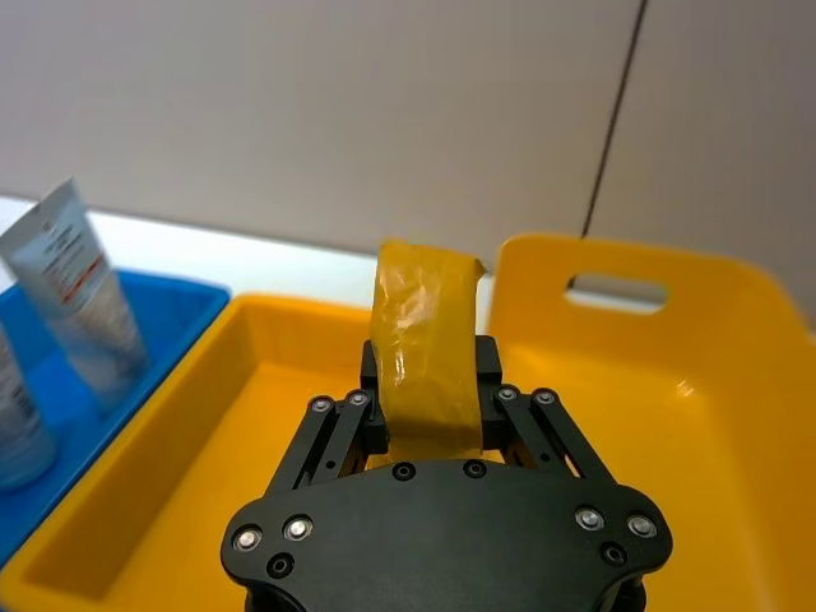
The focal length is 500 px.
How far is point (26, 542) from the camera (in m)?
0.231
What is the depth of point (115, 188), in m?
0.628
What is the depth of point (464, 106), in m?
0.461
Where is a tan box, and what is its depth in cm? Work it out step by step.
Position in the image: (427, 306)
Opposite edges: (372, 351), (474, 351)
Span in pixels = 474 − 372 = 102 px
True span ≈ 3.1 cm
Depth = focal length × true span / span in pixels = 500 × 3.1 / 102 = 15.2 cm
